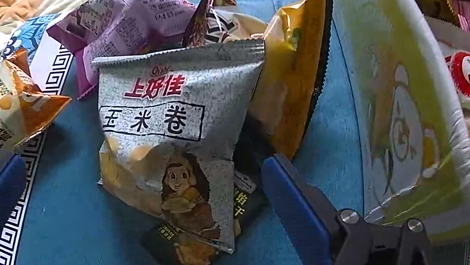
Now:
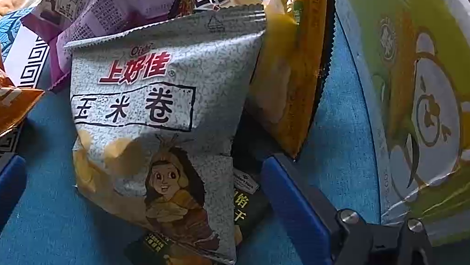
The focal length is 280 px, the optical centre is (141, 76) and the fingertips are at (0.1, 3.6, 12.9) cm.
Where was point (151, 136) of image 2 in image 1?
[168, 144]
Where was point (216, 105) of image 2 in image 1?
[220, 121]
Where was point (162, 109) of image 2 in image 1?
[178, 123]
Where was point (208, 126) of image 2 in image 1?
[214, 137]
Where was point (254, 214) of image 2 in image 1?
[251, 210]
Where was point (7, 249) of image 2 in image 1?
[33, 237]
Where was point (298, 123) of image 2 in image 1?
[292, 134]
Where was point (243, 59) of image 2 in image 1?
[244, 84]
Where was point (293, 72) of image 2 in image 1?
[289, 91]
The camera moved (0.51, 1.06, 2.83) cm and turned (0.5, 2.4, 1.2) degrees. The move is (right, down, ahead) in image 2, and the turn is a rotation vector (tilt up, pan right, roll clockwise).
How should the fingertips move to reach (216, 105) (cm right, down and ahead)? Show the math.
Match in image 1: (220, 121)
Lens distortion: too large to triangulate
Depth by eye ≈ 11.3 cm
Right of the camera = (x - centre x) × depth / focal length = (216 - 141) × 11.3 / 280 = 3.0 cm
Down from the camera = (y - centre y) × depth / focal length = (105 - 76) × 11.3 / 280 = 1.2 cm
Offset = (right, down, depth) - fingertips = (3.0, 1.2, 11.3) - (0.1, 3.6, 12.9) = (2.9, -2.4, -1.6) cm
Between the fingers? no
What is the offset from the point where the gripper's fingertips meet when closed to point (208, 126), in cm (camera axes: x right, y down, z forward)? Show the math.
Match in image 1: (214, 137)
Lens distortion: too large to triangulate
Depth by eye ≈ 11.5 cm
Right of the camera ≈ 2.9 cm
Down from the camera ≈ 2.1 cm
Offset = (right, down, depth) - fingertips = (2.9, 2.1, 11.5) - (0.1, 3.6, 12.9) = (2.8, -1.5, -1.4) cm
Between the fingers? no
